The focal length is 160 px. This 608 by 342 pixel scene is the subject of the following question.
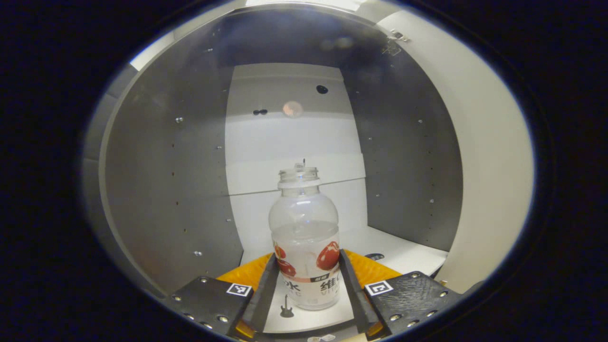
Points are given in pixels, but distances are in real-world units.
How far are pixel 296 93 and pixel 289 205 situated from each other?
423mm

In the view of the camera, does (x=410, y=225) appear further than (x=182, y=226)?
Yes

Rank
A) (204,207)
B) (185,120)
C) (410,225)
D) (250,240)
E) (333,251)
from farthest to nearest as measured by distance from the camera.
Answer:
1. (250,240)
2. (410,225)
3. (204,207)
4. (185,120)
5. (333,251)

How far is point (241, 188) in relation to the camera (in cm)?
35.2

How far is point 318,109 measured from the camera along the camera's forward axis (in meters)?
0.42

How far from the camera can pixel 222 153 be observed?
1.064ft

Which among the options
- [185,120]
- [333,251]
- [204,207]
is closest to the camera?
[333,251]

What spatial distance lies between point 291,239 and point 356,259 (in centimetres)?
6.5

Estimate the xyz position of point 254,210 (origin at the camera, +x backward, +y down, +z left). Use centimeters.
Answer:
(-35.8, 10.8, 12.1)

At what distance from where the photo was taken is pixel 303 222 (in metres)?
0.11

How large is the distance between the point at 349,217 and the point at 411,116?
35.5cm

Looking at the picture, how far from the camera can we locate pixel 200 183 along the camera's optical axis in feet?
0.65

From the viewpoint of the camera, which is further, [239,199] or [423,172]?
[239,199]

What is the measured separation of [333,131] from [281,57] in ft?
1.18

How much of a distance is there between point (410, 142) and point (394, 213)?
8.14 inches

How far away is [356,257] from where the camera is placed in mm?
115

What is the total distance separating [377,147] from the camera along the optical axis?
369 mm

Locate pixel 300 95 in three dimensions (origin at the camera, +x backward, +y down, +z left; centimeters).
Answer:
(-41.3, -26.8, 0.6)

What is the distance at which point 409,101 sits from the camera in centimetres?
23.0

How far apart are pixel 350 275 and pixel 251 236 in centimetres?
33.1

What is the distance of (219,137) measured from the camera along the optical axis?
0.31m

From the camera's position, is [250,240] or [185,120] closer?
[185,120]

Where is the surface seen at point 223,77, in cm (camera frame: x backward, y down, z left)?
(-29.1, -28.9, 21.2)
